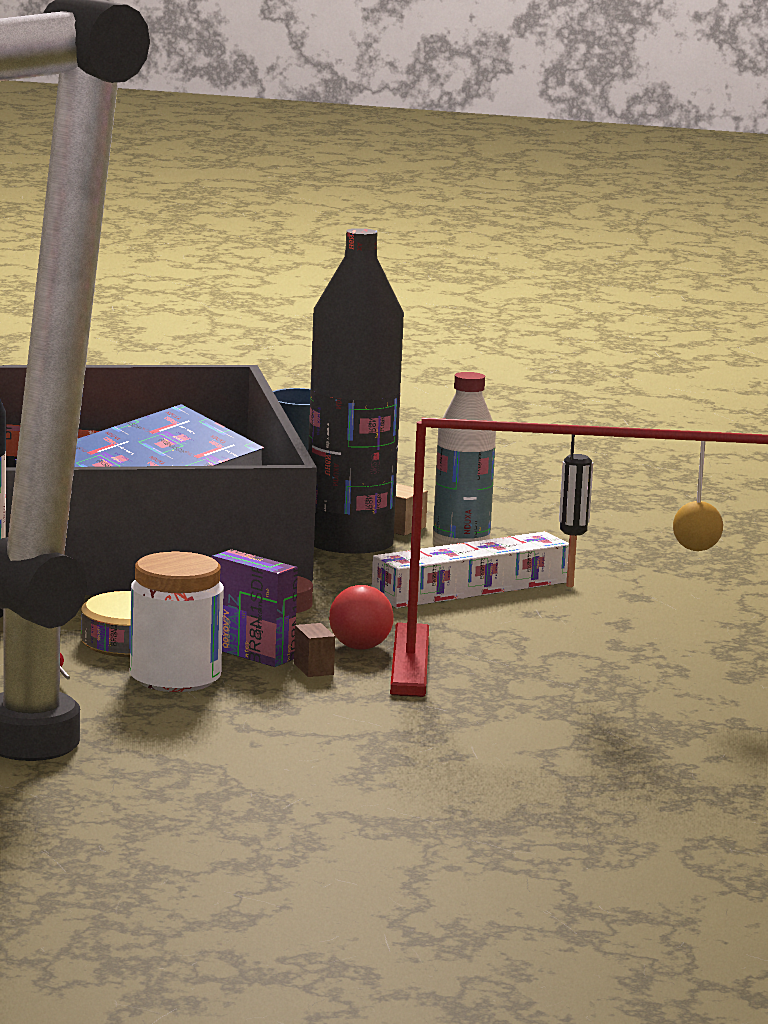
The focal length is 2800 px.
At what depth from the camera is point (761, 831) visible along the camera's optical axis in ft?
6.922

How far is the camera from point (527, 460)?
121.84 inches

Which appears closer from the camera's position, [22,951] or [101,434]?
[22,951]

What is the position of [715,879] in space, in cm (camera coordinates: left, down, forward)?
(-23.9, 26.5, 202.1)

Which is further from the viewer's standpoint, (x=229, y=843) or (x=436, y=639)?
(x=436, y=639)

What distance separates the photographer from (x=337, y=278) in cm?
269.0

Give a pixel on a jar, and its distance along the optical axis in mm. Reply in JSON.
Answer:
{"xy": [176, 622], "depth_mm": 2321}

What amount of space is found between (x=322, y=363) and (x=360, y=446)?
0.088 metres

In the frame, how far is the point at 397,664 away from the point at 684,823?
1.210ft

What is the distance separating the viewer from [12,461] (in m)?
2.934

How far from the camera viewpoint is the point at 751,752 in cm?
226.7

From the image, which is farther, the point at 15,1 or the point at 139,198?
the point at 15,1

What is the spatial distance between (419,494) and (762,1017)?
70.1cm

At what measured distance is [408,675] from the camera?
7.785 ft

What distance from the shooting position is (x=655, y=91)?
18.077 feet

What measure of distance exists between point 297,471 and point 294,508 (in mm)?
36

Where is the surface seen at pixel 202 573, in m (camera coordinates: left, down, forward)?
(0.151, 0.051, 2.324)

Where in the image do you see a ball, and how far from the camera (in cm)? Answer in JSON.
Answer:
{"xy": [698, 526], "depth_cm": 236.9}

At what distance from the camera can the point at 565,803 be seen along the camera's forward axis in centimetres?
214.6
